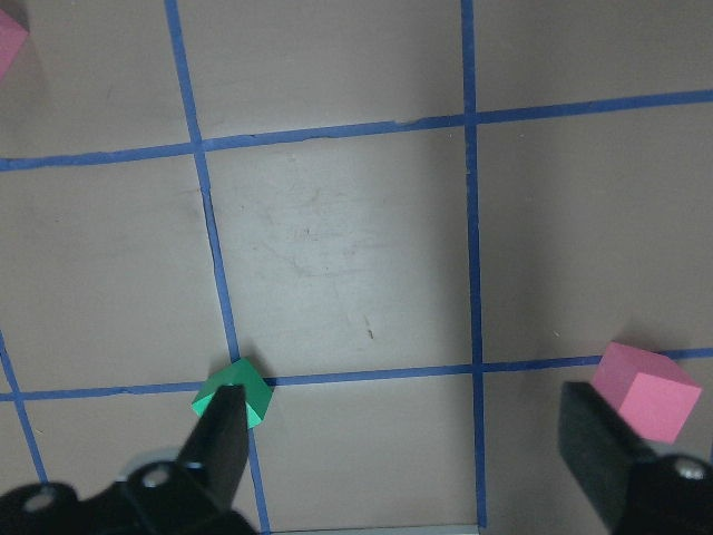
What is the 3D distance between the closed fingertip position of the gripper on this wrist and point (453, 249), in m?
0.332

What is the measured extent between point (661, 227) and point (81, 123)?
522mm

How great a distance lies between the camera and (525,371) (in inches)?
20.19

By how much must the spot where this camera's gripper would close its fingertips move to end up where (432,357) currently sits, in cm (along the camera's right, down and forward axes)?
(5.5, 5.1, 35.3)

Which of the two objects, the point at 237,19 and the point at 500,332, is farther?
the point at 500,332

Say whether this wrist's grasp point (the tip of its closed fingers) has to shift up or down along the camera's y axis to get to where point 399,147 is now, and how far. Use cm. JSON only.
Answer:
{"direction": "up", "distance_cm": 14.2}

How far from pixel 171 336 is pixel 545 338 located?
1.201ft

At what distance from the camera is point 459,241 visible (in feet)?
1.563

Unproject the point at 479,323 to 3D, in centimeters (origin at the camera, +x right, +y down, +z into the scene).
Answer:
(10.9, 5.5, 50.0)

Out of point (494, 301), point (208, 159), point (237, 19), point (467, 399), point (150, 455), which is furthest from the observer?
point (150, 455)

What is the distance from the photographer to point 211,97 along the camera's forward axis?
44.7cm

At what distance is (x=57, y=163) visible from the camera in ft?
1.539

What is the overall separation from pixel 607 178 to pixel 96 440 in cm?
57.4

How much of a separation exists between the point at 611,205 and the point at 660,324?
12.9 centimetres

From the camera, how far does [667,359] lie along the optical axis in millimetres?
490

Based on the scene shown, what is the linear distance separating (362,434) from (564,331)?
0.746ft

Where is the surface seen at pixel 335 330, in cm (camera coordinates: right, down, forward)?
(-2.9, 6.3, 50.8)

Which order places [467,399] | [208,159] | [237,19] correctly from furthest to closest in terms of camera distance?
[467,399] > [208,159] > [237,19]

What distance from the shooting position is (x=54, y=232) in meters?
0.489

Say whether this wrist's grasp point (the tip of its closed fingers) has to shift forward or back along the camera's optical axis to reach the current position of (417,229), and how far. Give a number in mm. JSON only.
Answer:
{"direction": "forward", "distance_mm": 315}

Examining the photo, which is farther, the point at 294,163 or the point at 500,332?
the point at 500,332

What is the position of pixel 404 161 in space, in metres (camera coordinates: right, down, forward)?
(0.035, -0.092, 0.457)

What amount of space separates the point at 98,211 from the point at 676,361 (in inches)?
22.28

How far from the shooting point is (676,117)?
0.436m

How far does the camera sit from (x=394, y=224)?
1.555ft

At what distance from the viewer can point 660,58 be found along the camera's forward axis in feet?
1.387
